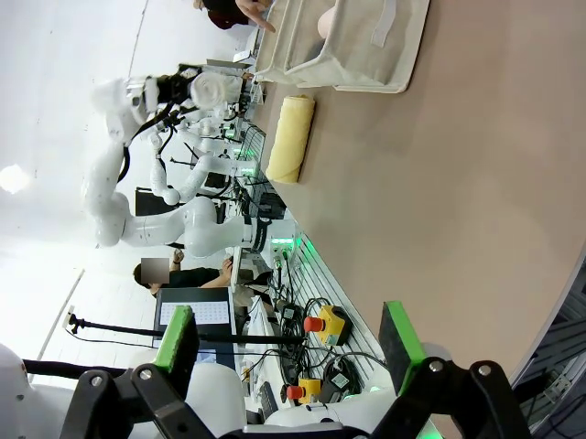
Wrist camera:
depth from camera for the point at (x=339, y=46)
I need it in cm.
37.1 cm
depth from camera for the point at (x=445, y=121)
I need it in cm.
34.3 cm
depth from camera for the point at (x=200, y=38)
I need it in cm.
407.9 cm
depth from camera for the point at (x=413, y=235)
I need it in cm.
38.2 cm
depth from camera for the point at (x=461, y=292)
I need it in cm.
29.6 cm
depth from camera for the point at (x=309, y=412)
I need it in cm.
47.6 cm
